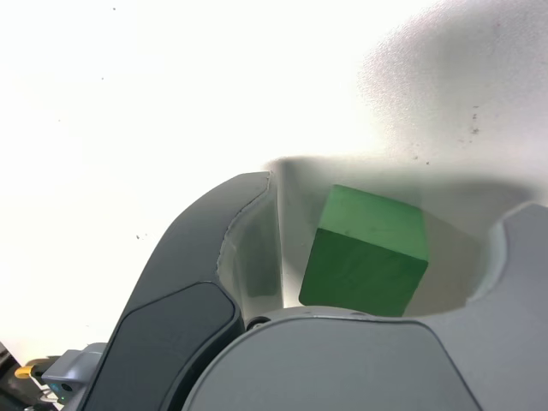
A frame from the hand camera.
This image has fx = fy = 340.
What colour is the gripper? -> The gripper is grey.
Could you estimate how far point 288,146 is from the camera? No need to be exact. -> The depth of point 288,146 is 153 mm.
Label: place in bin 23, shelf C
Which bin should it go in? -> Bin 23
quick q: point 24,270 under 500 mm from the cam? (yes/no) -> yes
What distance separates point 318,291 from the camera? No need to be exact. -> Point 318,291 is at a depth of 130 mm.
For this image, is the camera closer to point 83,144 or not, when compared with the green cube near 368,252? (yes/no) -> no
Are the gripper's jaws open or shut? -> Open
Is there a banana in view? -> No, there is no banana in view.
